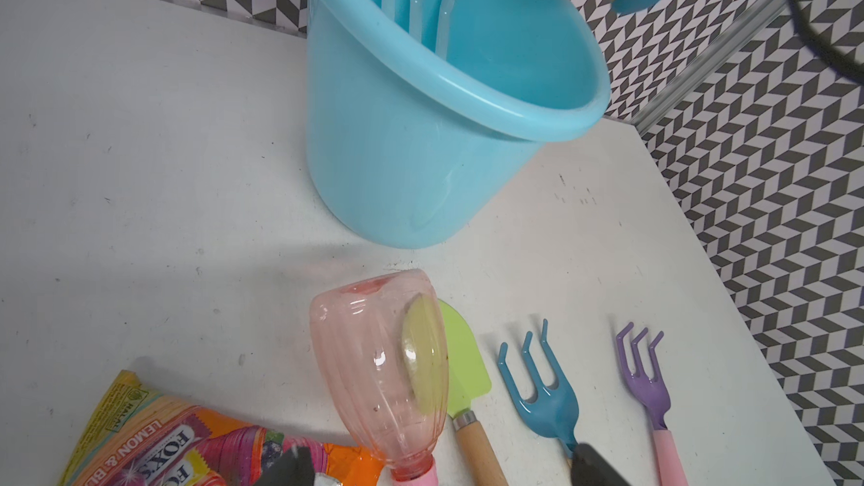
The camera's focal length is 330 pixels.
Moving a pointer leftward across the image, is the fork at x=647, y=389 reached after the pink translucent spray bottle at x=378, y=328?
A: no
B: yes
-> A
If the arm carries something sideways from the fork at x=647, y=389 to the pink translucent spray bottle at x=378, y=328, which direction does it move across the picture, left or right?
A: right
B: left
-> B
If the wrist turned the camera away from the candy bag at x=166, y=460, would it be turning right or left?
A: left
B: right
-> B
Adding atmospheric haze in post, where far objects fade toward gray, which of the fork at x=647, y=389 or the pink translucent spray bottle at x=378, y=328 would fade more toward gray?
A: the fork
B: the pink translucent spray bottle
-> A
